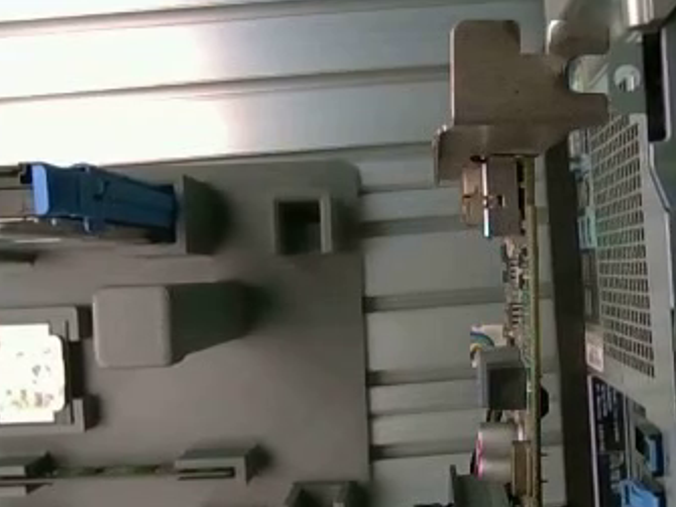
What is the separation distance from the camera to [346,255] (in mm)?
422

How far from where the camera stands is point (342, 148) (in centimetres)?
42.7

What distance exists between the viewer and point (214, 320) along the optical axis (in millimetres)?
367

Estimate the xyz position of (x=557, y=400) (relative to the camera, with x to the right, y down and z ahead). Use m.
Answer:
(0.116, 0.078, 0.407)

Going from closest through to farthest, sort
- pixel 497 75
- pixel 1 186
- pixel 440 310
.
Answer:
pixel 497 75 < pixel 1 186 < pixel 440 310

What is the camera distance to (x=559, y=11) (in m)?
0.330

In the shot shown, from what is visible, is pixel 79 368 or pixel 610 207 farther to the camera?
pixel 79 368

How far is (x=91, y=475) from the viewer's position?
418mm

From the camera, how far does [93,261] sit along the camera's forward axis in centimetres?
43.8

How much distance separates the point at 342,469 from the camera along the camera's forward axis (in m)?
0.420

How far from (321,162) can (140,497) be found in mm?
202

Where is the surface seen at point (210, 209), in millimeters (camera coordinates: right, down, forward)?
(-64, -22, 426)

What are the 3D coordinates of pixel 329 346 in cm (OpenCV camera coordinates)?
(-0.4, 4.9, 42.2)

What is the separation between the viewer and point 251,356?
42.7 cm

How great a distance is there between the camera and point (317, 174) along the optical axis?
425 mm

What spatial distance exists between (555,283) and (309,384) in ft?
0.457

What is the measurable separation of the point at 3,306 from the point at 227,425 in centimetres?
13.3

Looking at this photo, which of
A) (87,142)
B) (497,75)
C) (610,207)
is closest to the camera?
(497,75)

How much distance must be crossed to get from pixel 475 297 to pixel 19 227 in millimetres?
220

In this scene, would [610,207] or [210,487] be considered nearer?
[610,207]

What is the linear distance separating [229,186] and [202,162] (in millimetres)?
21

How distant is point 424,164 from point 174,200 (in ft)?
0.418
